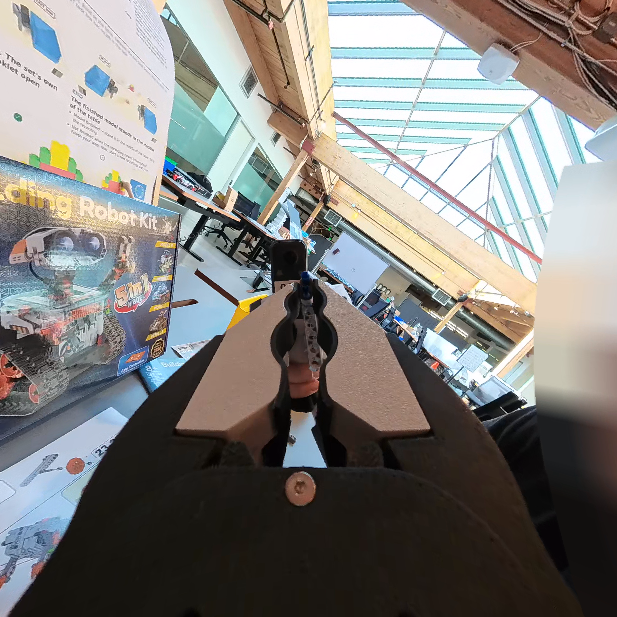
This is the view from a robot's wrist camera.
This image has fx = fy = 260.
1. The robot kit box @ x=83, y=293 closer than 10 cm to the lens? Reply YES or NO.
NO.
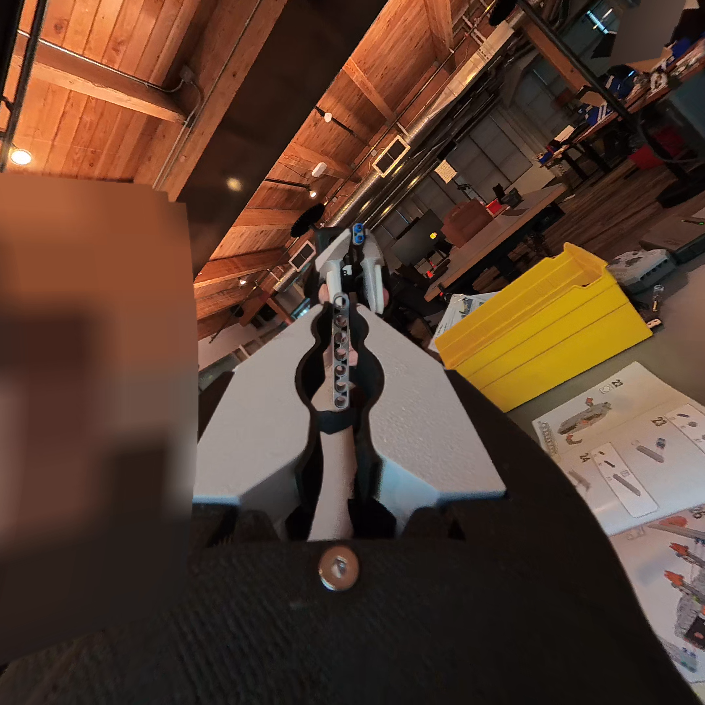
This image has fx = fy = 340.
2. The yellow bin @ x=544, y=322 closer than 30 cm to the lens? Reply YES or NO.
NO.
